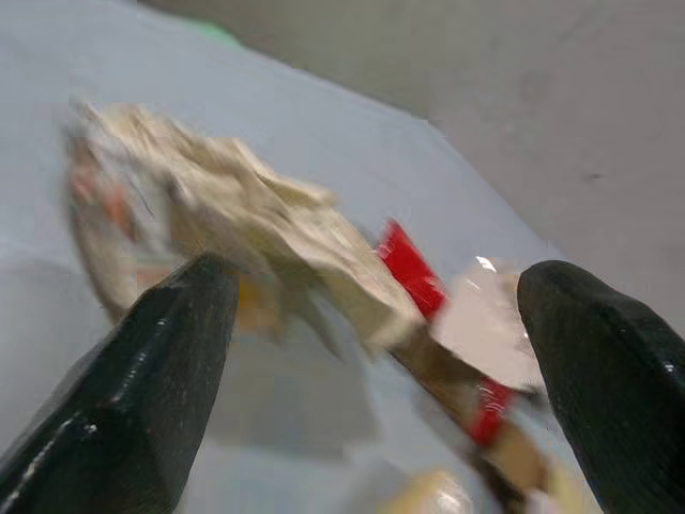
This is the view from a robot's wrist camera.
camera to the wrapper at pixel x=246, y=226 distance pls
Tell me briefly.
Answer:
The wrapper at pixel x=246, y=226 lies at roughly 15.9 cm from the camera.
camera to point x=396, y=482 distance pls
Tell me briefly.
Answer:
Point x=396, y=482 lies at roughly 17.1 cm from the camera.
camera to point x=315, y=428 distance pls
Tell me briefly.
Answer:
Point x=315, y=428 lies at roughly 16.4 cm from the camera.
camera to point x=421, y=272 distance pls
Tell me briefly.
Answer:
Point x=421, y=272 lies at roughly 23.4 cm from the camera.
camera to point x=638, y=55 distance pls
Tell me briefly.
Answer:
Point x=638, y=55 lies at roughly 79.9 cm from the camera.
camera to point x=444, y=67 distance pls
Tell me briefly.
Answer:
Point x=444, y=67 lies at roughly 81.7 cm from the camera.
